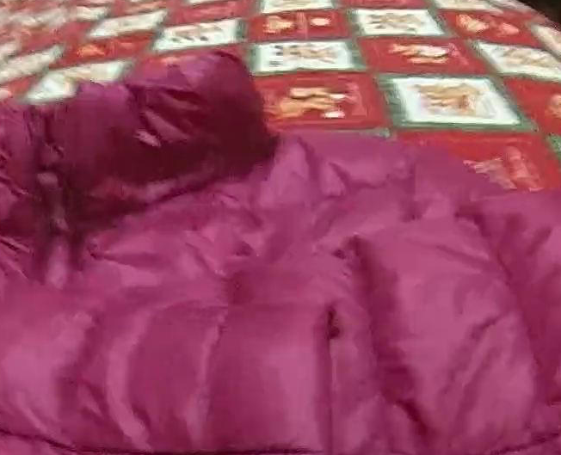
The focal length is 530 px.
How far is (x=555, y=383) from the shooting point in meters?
0.122

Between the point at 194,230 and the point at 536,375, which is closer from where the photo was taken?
the point at 536,375

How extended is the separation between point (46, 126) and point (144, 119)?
45mm

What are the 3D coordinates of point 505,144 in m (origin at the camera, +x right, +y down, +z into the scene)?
(0.127, -0.053, 0.284)

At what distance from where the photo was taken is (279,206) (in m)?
0.220

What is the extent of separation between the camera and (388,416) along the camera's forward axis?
13.2 cm

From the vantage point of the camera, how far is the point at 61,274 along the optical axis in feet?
0.658

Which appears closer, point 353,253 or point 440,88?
point 353,253

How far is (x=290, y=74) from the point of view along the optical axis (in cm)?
37.3

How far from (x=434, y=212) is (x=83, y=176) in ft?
0.462

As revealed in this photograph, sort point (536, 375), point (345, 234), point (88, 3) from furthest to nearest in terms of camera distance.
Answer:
point (88, 3) > point (345, 234) > point (536, 375)

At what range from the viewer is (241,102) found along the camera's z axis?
0.764ft

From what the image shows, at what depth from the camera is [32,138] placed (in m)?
0.215

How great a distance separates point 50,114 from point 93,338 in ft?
0.392

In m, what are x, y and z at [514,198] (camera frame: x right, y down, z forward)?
(0.080, -0.014, 0.173)

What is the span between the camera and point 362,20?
480 millimetres

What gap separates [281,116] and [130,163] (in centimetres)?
12.8

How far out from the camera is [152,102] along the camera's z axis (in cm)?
21.6

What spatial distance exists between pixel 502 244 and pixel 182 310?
0.341ft

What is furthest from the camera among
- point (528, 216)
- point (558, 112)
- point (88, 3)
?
point (88, 3)

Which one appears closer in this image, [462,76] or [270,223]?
[270,223]

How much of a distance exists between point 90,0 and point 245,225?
67.9cm

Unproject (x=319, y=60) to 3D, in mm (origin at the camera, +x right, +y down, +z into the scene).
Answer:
(30, -130, 395)
